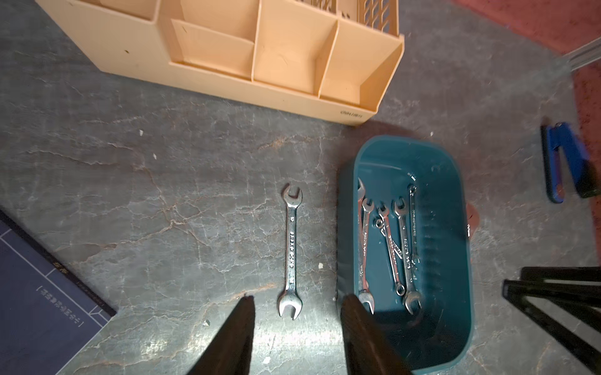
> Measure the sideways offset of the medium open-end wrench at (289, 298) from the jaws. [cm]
Left: 1.1 cm
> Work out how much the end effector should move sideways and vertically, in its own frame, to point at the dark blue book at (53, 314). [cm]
Left: 22.0 cm, down: 9.3 cm
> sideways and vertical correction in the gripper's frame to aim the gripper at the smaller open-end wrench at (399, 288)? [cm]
Right: 14.5 cm, down: 17.0 cm
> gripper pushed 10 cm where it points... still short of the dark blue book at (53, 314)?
Nope
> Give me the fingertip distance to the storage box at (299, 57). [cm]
26.9 cm
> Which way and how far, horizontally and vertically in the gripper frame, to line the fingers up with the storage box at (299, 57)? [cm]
Right: 0.2 cm, up: 10.3 cm
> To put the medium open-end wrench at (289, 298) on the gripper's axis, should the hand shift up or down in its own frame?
Down
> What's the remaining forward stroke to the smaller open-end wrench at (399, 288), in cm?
14.4 cm
